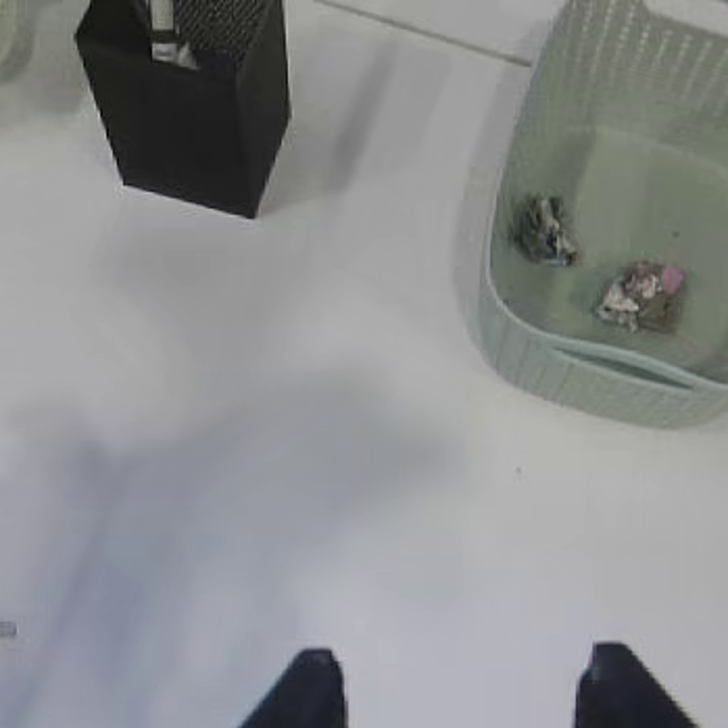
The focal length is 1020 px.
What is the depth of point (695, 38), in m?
0.530
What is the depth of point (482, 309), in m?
0.473
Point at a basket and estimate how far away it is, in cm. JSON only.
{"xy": [687, 144], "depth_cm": 58.3}
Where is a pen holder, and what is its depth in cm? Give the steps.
Location: (197, 134)
Edges: (99, 109), (288, 109)
Span in the image = 288 - 99 = 189 px
Physical span ≈ 9.7 cm
Depth = focal length · physical span / span in the image = 1020 · 9.7 / 189 = 52.3 cm
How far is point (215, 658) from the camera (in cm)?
46.7
